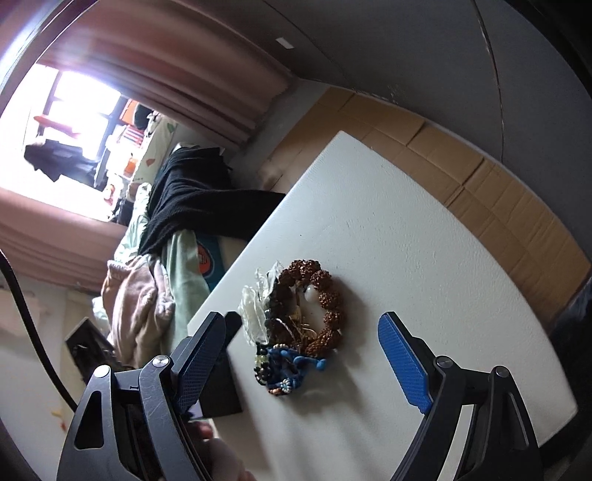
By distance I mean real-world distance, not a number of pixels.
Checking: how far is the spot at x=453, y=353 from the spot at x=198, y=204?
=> around 0.788 m
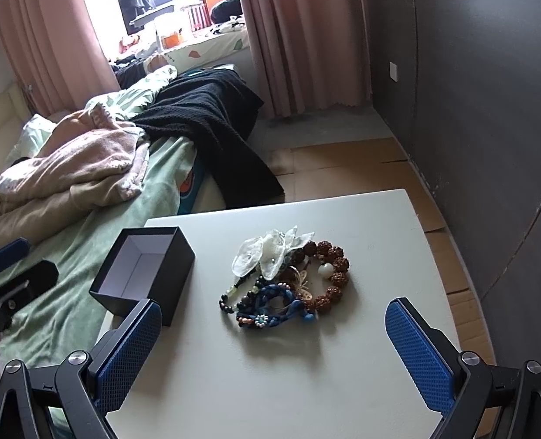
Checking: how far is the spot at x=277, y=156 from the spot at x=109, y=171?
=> around 0.949 m
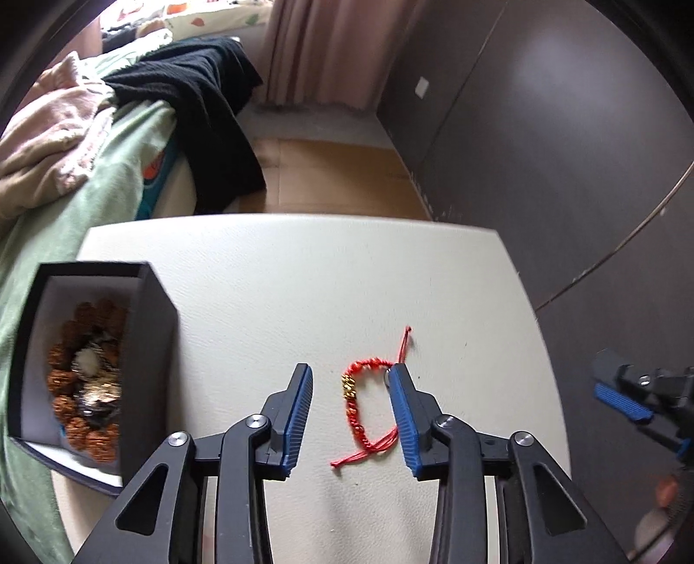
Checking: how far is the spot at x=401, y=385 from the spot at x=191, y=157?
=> around 0.652 m
